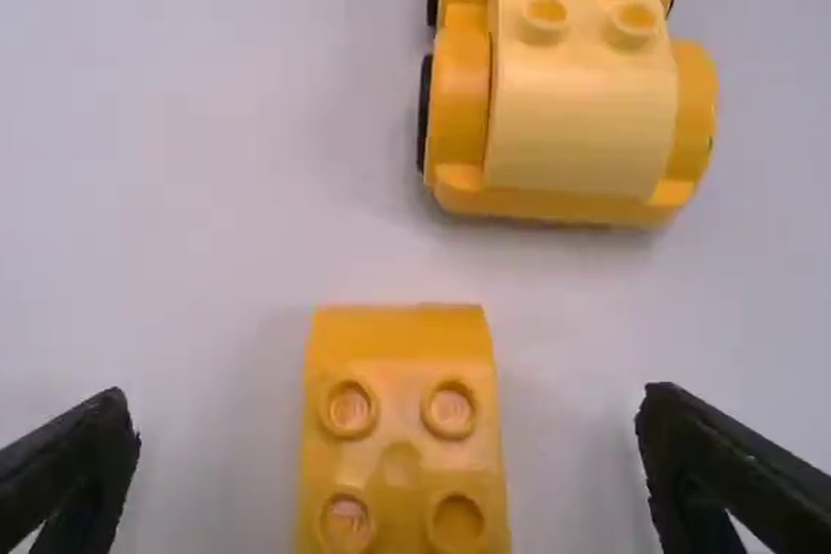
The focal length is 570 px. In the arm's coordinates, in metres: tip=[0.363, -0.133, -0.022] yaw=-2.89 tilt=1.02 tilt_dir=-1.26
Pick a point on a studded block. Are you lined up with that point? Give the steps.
Studded block: pixel (402, 440)
Spot straight below the gripper: (388, 417)
Gap right in the picture: about 0.003 m
Gap up in the picture: about -0.005 m
Picture right, in the arm's axes = (cos(yaw), sin(yaw)) = (cos(-2.89), sin(-2.89)) = (-0.969, -0.249)
Picture up, in the arm's axes = (-sin(yaw), cos(yaw)) = (0.249, -0.969)
Move = gap right * picture right + gap up * picture up = 0.003 * (-0.969, -0.249) + (-0.005) * (0.249, -0.969) = (-0.004, 0.004) m
New position = tip + move = (0.363, -0.133) + (-0.004, 0.004) = (0.359, -0.129) m
Distance to move = sqrt((-0.004)^2 + 0.004^2) = 0.006 m
Lined up (within 0.02 m)? 0.006 < 0.02, so yes
